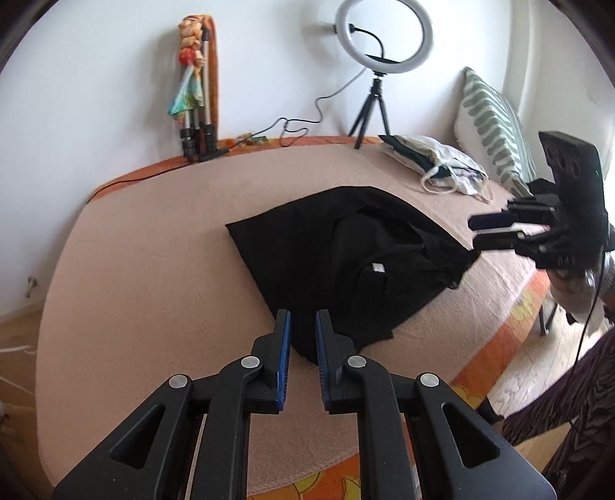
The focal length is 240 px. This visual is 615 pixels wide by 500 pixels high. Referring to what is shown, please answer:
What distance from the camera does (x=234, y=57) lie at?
1.207 ft

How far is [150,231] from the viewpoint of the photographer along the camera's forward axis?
0.274m

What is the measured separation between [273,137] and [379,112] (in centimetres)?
35.1

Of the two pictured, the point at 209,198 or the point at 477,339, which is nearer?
the point at 477,339

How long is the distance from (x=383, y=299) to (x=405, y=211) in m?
0.143

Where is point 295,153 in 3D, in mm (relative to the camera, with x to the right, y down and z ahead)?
(-17, -218, 478)

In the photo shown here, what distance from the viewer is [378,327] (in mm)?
189

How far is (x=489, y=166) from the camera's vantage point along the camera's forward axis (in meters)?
0.661

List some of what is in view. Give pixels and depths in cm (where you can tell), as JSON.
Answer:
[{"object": "colourful scarf", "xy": [195, 100], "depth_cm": 35.7}, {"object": "beige blanket", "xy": [153, 269], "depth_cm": 22.8}, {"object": "black garment", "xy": [346, 247], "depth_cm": 23.0}, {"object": "striped pillow", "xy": [492, 126]}, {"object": "tripod", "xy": [368, 111], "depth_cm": 50.3}]

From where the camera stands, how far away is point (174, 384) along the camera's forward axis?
62mm

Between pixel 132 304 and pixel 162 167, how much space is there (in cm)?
36.8

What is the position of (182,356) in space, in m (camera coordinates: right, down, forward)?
(-0.099, 0.085, 0.164)

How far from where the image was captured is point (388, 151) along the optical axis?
0.522 m

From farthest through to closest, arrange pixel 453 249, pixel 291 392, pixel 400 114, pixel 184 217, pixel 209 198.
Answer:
1. pixel 400 114
2. pixel 209 198
3. pixel 184 217
4. pixel 453 249
5. pixel 291 392

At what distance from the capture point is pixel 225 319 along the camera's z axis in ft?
0.637

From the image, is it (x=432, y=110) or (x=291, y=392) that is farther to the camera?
(x=432, y=110)

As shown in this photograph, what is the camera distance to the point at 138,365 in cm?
15.1

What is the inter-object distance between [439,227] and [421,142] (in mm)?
312
